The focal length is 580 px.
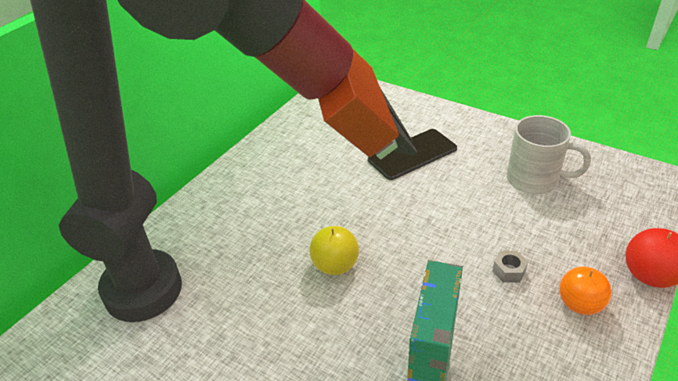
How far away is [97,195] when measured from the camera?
628mm

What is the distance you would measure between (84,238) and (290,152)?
41.9 centimetres

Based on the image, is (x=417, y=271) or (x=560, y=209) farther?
(x=560, y=209)

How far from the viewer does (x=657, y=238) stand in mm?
727

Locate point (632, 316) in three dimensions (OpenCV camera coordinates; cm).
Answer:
(36.4, 15.6, 72.5)

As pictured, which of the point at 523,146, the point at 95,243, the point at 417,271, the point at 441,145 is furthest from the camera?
the point at 441,145

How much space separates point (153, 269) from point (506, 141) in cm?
61.2

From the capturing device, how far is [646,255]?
0.723m

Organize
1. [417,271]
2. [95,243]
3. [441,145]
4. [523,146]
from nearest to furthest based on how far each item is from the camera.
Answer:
[95,243], [417,271], [523,146], [441,145]

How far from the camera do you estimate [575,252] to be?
807mm

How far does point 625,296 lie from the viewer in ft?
2.452

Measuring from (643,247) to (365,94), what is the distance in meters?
0.481

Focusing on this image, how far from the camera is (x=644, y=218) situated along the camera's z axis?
849 millimetres

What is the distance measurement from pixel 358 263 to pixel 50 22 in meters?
0.486

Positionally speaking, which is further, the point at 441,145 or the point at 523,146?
the point at 441,145

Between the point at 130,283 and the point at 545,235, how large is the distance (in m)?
0.569

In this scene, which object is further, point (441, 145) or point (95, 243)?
point (441, 145)

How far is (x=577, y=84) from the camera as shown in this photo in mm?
2456

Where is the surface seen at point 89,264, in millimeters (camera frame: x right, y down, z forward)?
(-358, 106, 835)

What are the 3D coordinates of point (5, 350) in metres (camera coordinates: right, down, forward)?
(-0.419, 0.202, 0.731)

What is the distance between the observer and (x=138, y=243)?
0.707 m

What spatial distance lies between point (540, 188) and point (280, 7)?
24.54 inches

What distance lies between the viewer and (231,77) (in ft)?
3.287
